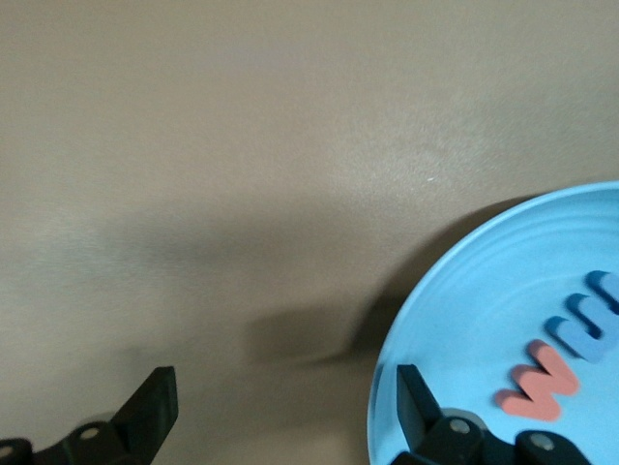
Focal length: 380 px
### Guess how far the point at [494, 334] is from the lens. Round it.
Roughly 0.17 meters from the viewpoint.

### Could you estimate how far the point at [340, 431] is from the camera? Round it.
The depth is 0.18 meters.

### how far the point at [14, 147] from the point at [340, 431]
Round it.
Looks like 0.21 meters.

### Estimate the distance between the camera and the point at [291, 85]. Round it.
0.17 meters from the camera.

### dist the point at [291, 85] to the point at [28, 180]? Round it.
I get 0.14 meters.

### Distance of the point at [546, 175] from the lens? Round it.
The camera is 0.17 meters from the point at [546, 175].

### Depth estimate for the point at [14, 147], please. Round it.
Depth: 0.18 meters.

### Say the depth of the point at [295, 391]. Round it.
It's roughly 0.18 meters from the lens.

